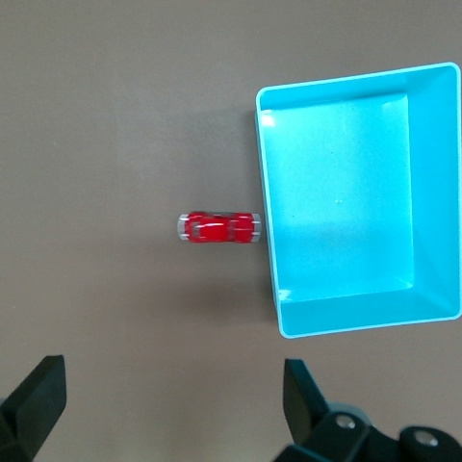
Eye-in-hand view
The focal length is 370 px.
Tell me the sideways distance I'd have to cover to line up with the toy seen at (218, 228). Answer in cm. Close to 3.8 cm to the right.
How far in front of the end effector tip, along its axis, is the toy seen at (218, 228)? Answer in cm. About 37.2 cm.
